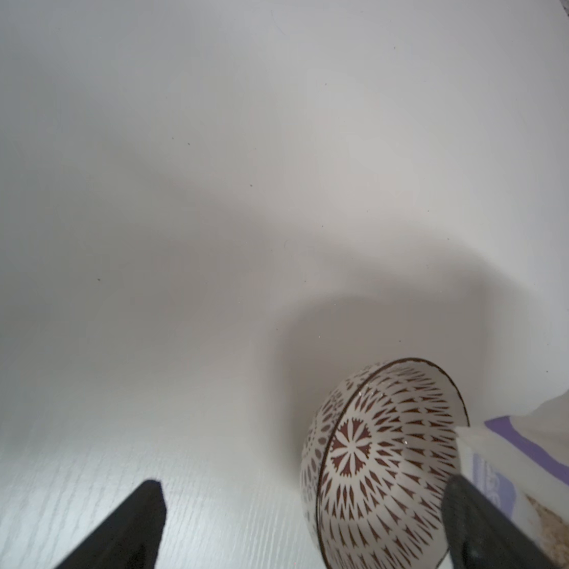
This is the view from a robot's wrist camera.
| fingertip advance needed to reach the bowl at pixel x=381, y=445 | 3 inches |
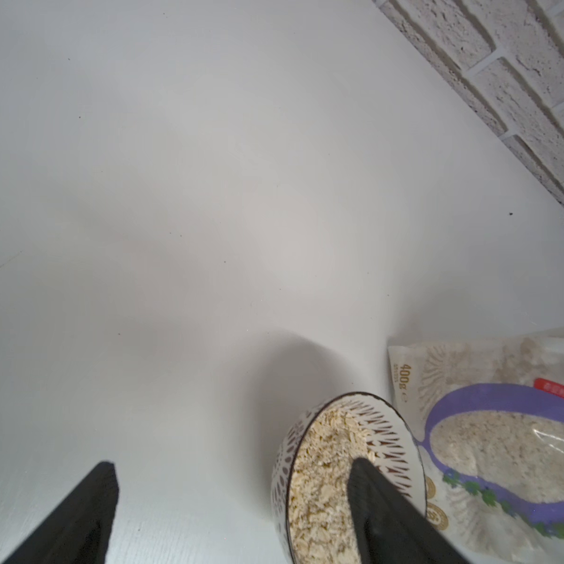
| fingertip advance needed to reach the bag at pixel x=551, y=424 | 3 inches |
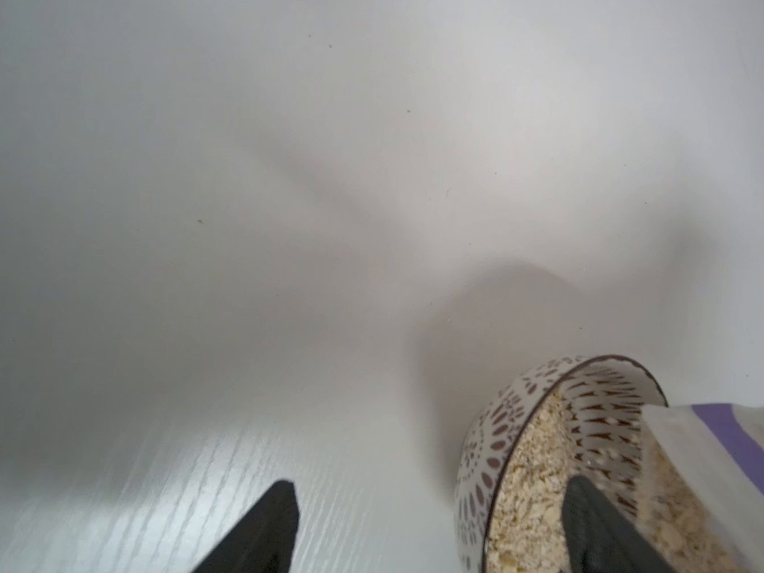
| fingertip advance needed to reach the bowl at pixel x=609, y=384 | 3 inches |
